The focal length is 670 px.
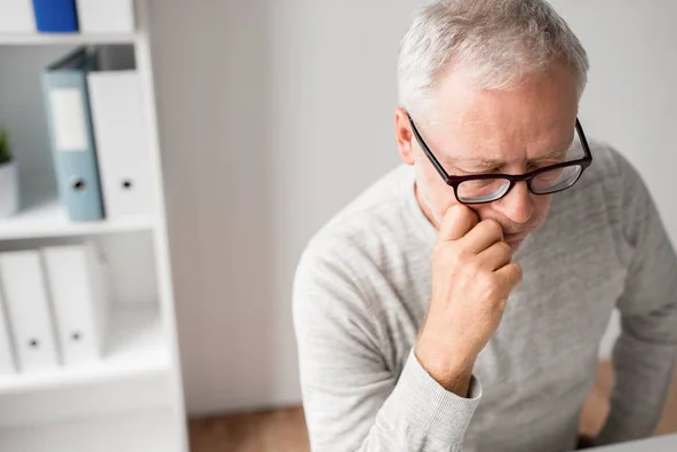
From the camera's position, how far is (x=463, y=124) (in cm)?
90

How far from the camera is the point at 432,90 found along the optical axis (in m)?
0.92

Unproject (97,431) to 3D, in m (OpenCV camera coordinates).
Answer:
(-0.71, 0.61, 1.99)

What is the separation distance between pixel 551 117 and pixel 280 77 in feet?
3.47

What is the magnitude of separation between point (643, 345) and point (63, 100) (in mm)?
1342

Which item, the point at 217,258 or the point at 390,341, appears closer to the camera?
the point at 390,341

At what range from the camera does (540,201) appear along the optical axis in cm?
99

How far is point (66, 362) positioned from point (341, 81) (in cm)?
106

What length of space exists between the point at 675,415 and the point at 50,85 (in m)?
2.07

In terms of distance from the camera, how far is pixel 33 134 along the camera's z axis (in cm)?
178

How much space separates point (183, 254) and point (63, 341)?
41 cm

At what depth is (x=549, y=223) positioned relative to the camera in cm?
119

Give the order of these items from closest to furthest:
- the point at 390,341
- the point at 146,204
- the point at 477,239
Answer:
the point at 477,239 < the point at 390,341 < the point at 146,204

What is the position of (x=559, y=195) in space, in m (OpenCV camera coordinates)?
(0.40, -0.06, 1.21)

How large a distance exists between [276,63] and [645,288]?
3.51 ft

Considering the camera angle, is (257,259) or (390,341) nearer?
(390,341)

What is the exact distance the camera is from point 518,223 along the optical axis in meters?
0.96

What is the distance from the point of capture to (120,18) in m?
1.41

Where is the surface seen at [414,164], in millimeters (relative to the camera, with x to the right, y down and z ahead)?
(119, -97, 1055)

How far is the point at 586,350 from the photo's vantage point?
125 centimetres

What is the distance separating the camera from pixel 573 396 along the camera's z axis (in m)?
1.27

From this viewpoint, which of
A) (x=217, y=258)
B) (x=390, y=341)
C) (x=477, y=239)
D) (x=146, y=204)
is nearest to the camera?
(x=477, y=239)
